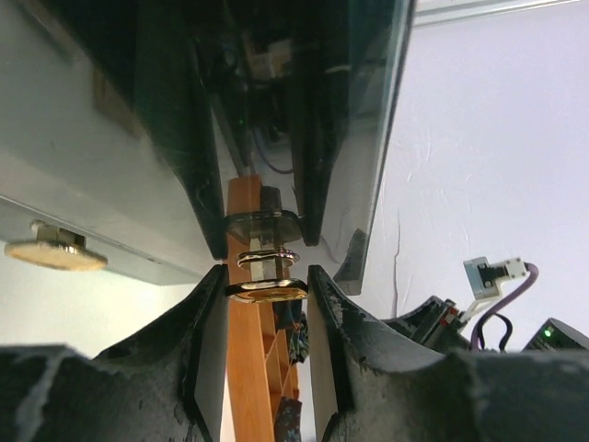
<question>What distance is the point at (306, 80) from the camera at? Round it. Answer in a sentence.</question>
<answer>The point at (306, 80) lies at roughly 8 centimeters from the camera.</answer>
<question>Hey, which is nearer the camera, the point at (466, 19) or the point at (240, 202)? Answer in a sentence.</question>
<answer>Comparing how far the point at (466, 19) and the point at (240, 202) are from the camera, the nearer is the point at (240, 202).</answer>
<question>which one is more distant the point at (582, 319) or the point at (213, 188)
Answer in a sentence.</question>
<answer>Looking at the point at (582, 319) and the point at (213, 188), the one further back is the point at (582, 319).</answer>
